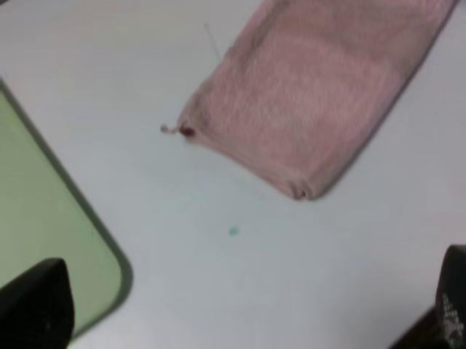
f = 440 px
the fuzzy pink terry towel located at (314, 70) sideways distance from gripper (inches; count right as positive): 2.9
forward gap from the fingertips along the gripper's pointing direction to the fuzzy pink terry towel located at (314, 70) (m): 0.329
